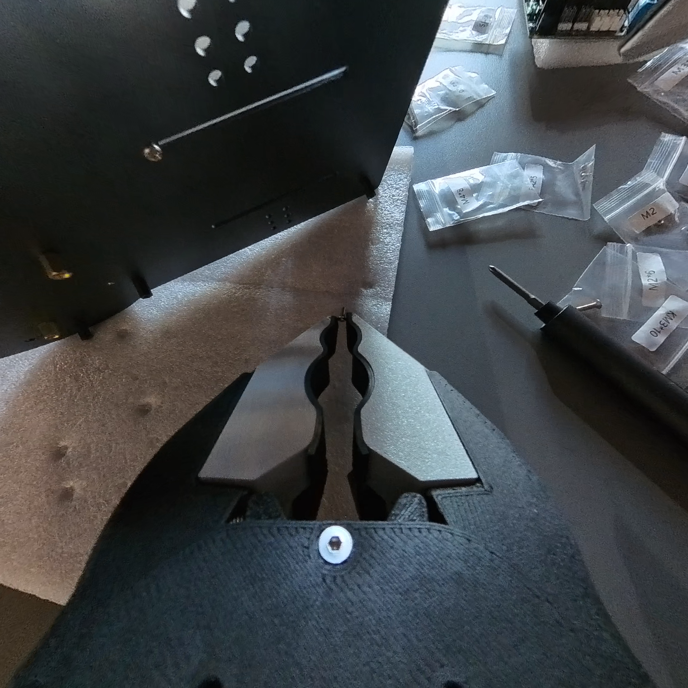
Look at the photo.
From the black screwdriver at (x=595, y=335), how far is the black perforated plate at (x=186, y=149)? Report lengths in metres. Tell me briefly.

I get 0.178 metres.

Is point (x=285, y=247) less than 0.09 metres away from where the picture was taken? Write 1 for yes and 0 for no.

0

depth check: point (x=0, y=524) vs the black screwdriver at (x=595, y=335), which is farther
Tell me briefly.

I think point (x=0, y=524).

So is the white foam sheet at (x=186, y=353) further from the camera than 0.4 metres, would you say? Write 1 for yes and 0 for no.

0

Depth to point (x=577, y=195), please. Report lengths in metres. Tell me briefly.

Roughly 0.167 metres.

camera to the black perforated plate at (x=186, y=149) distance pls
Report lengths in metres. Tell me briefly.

0.092 metres.

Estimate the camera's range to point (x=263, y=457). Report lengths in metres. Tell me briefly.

0.069 metres, roughly.

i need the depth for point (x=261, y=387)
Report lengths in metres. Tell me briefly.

About 0.090 metres from the camera.

